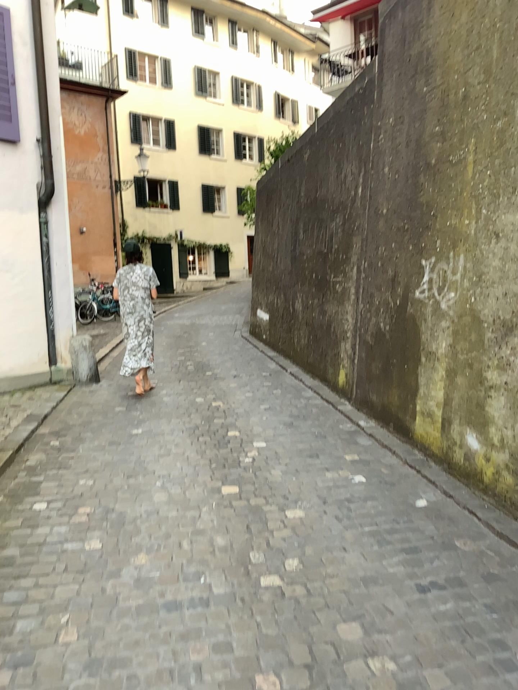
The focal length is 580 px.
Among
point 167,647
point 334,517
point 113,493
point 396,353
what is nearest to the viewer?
point 167,647

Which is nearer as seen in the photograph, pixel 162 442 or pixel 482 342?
pixel 482 342

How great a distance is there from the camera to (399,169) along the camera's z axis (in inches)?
184

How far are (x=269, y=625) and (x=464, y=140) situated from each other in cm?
309

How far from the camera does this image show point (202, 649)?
2172 mm

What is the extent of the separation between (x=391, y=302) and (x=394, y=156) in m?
1.21

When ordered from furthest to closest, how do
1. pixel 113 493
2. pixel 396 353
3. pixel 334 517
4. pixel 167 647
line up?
pixel 396 353, pixel 113 493, pixel 334 517, pixel 167 647

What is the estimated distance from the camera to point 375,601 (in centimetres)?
245

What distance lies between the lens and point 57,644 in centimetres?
220

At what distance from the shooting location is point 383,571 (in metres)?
2.68

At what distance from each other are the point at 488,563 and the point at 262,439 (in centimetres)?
218

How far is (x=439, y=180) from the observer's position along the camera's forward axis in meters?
4.03

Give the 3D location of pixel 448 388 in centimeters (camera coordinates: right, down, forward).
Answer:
(124, 30, 381)

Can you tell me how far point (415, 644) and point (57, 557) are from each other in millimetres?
1704

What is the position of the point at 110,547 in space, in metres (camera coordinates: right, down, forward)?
(-0.75, 1.03, 2.91)

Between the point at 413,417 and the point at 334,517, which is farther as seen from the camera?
the point at 413,417

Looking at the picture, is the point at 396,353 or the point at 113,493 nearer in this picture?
the point at 113,493

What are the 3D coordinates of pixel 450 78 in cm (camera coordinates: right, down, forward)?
(131, -182, 396)

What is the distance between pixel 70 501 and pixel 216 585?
1.27 meters

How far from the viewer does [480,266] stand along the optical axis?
3.49m

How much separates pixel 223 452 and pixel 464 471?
5.54 ft

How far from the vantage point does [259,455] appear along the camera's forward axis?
13.9 ft

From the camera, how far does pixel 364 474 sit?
3.86m
